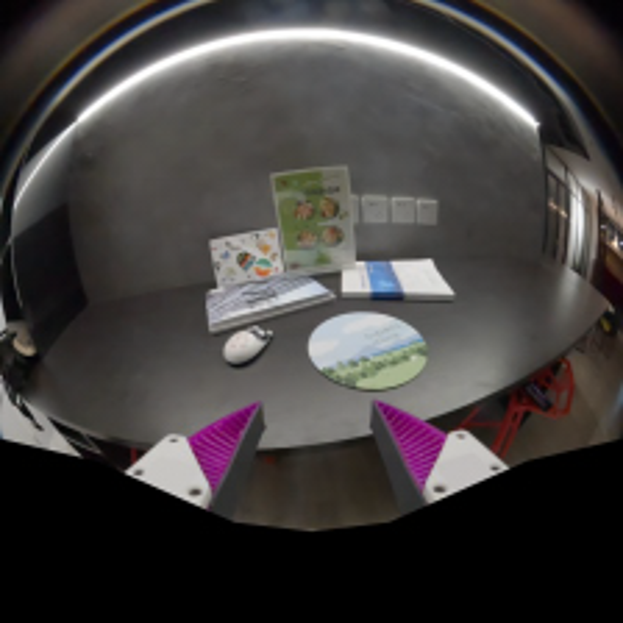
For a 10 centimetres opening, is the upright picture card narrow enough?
no
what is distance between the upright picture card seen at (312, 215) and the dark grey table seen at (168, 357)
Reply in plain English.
Straight-line distance, the upright picture card to the dark grey table: 51.7 centimetres.
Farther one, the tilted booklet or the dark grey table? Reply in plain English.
Checking the tilted booklet against the dark grey table, the farther from the camera turns out to be the tilted booklet.
